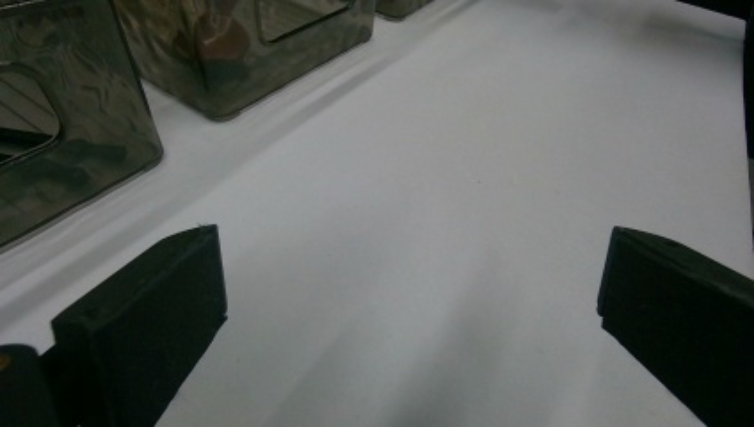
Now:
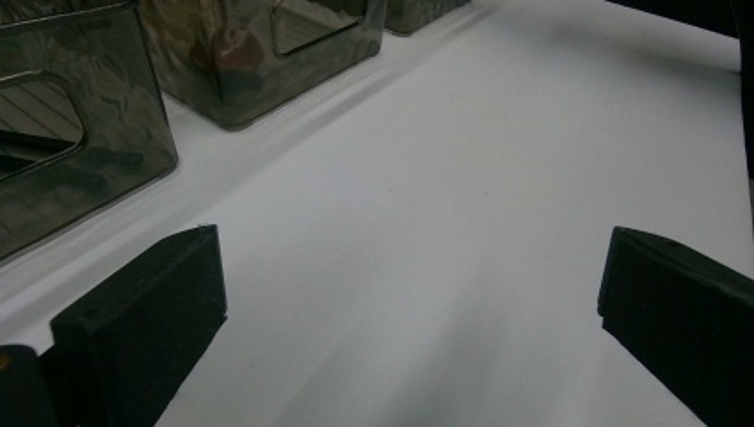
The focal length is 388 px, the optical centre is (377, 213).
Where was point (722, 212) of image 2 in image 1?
[722, 198]
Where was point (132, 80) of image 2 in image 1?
[110, 71]
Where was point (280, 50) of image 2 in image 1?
[266, 37]
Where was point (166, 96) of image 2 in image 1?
[150, 87]
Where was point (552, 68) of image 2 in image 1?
[549, 52]
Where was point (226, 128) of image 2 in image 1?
[213, 119]
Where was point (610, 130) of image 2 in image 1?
[608, 115]
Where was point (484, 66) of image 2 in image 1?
[480, 51]
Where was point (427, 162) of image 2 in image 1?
[420, 151]
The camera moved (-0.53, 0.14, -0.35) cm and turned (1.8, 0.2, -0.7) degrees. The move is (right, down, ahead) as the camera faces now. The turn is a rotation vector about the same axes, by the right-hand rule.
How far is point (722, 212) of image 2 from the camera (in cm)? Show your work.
Same point in image 1: (722, 198)
Lens distortion: small
With the camera's turn undone = (722, 198) rotated by (-1.8, -0.2, 0.7) degrees = (719, 214)
Parallax in x = 719 − 722 = -3 px, too small to triangulate
Estimated depth ≈ 22.2 cm
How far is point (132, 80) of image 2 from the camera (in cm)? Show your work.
Same point in image 1: (110, 71)
Lens distortion: small
With the camera's turn undone = (110, 71) rotated by (-1.8, -0.2, 0.7) degrees = (113, 81)
Parallax in x = 113 − 132 = -19 px
Pixels from centre = 113 − 377 = -264 px
Depth = (focal length × move right − pixels from centre × move ahead) / parallax = (388 × (-0.53) − (-264) × (-0.35)) / (-19) = (-205.64 − 92.4) / (-19) = -298.04 / (-19) = 15.7 cm
